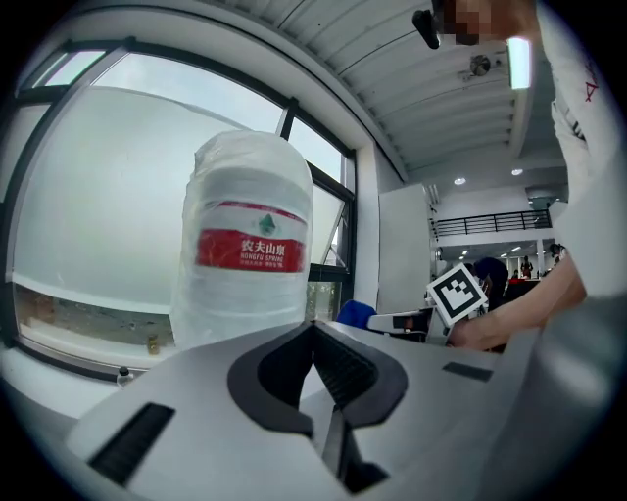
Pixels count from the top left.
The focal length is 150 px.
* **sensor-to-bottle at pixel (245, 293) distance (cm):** 19.4
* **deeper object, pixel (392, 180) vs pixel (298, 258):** pixel (392, 180)
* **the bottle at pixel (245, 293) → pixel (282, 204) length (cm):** 14.7
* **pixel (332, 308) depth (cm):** 146.2
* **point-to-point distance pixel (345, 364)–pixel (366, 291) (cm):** 130.5
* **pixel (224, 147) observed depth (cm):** 20.4
